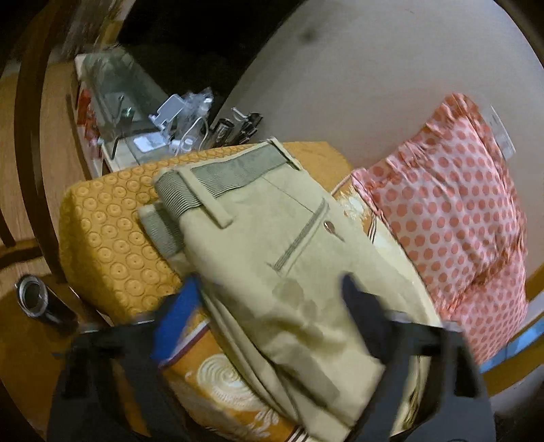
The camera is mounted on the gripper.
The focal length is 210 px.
Question: Checking: how far is the surface at (167, 103) from the orange patterned cushion at (109, 238) in meters?
Answer: About 0.526 m.

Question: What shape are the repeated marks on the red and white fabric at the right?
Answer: Roughly diamond-shaped

Question: Range to the surface at (290, 72) in meters?
Answer: About 0.534 m.

Question: 0.2 m: is the orange patterned cushion at (109, 238) farther than that from the camera? (yes/no)
Answer: No.

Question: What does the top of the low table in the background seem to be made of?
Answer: It seems to be made of glass.

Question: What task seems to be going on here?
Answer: The gripper seems to be handling or folding a piece of khaki fabric laid on a padded seat.

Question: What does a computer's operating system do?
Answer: It manages the computer's hardware and lets other programs run on it.

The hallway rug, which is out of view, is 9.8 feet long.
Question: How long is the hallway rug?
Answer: The hallway rug is 9.8 feet long.

